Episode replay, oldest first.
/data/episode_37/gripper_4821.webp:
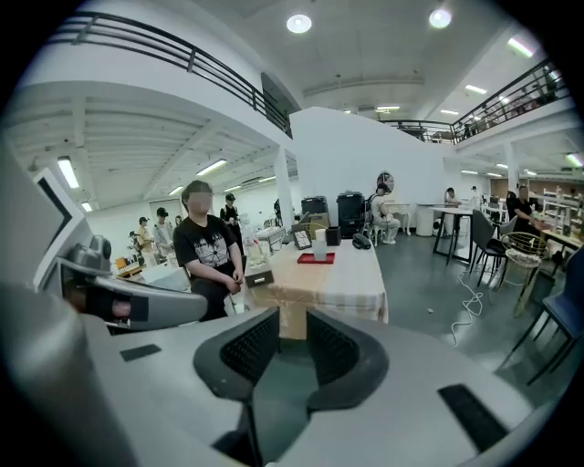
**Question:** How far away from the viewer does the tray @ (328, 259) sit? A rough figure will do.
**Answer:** ~2 feet.

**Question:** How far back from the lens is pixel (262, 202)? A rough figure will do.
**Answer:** ~16 feet.

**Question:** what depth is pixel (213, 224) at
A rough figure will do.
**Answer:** ~3 feet.

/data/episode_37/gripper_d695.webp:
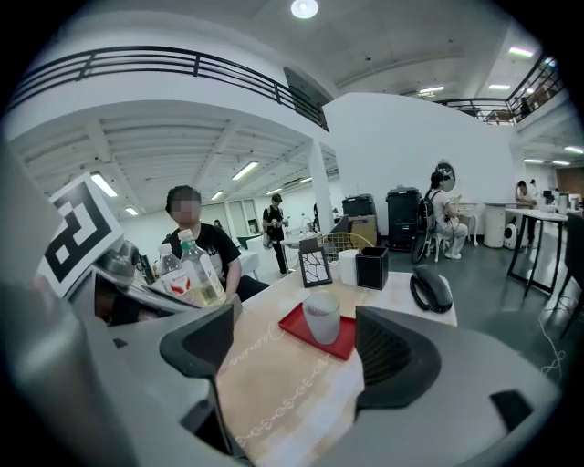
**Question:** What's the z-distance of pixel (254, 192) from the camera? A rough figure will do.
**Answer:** ~17 feet.

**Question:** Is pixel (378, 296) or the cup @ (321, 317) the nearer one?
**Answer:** The cup @ (321, 317).

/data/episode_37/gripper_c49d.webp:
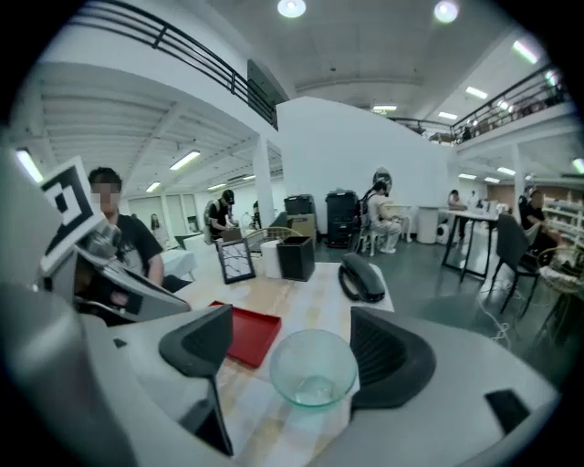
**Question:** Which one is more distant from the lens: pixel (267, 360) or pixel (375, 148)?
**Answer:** Pixel (375, 148).

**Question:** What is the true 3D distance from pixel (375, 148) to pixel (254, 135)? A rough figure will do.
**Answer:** ~8 feet.

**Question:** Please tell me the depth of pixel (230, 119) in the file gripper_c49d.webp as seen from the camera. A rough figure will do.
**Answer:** ~5 feet.

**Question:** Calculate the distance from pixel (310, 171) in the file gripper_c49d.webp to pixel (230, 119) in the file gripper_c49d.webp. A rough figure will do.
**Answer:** ~6 feet.

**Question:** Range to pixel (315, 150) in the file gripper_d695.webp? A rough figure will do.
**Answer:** ~8 feet.

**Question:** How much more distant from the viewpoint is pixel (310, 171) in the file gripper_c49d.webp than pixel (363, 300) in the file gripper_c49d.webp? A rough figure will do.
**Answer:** ~8 feet.

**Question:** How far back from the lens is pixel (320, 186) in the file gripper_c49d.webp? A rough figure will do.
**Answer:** ~9 feet.

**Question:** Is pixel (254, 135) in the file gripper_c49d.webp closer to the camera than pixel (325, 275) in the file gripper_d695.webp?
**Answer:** No.

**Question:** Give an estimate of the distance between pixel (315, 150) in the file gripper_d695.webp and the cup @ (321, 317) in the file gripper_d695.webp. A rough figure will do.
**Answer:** ~9 feet.

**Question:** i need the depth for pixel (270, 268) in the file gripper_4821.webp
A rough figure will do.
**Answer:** ~2 feet.

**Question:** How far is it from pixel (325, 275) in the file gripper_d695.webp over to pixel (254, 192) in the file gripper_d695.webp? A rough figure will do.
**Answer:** ~18 feet.

